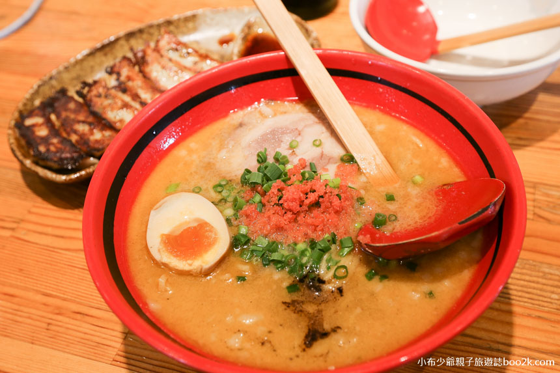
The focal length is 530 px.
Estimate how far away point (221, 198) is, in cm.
27.9
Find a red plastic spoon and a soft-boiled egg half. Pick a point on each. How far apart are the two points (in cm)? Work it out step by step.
Red plastic spoon: pixel (441, 225), depth ≈ 23.4 cm
Soft-boiled egg half: pixel (187, 233), depth ≈ 25.0 cm
Difference across the image ≈ 11.5 cm
Depth difference = 25.0 - 23.4 = 1.6 cm
Total distance = √(difference across the image² + depth difference²) = √(11.5² + 1.6²) = 11.6 cm
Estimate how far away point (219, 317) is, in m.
0.236
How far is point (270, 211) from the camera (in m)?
0.256
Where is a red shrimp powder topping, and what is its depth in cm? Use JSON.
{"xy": [303, 207], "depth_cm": 25.1}
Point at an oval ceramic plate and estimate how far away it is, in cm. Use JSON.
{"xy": [122, 46], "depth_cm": 40.6}
